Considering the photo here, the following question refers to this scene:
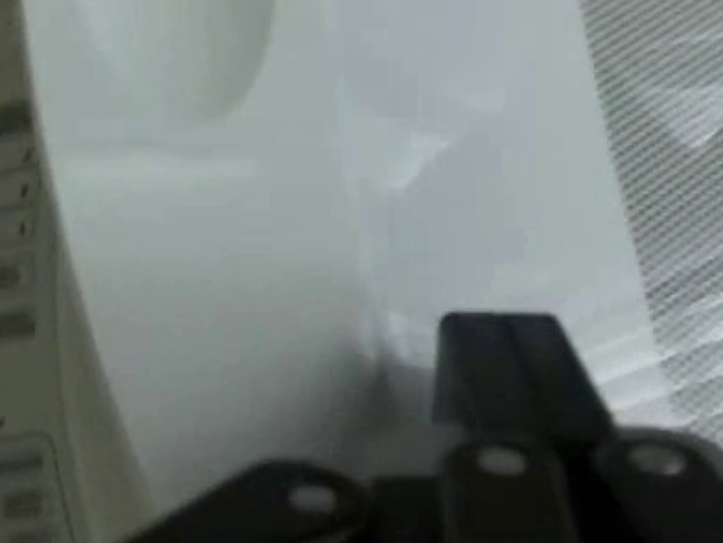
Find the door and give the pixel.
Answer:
[223,251]

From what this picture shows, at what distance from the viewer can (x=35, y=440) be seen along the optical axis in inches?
15.15

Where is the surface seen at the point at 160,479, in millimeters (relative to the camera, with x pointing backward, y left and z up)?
(-159, 24, -25)

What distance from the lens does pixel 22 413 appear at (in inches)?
15.21

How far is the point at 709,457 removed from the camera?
0.132m

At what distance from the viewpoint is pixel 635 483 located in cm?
12.6

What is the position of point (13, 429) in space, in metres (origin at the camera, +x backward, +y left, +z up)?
(-0.386, 0.101, -0.046)

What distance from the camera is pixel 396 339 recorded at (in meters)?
0.178

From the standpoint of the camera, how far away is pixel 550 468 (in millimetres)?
127

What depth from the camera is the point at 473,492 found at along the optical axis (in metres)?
0.122

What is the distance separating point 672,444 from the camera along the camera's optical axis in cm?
13.2
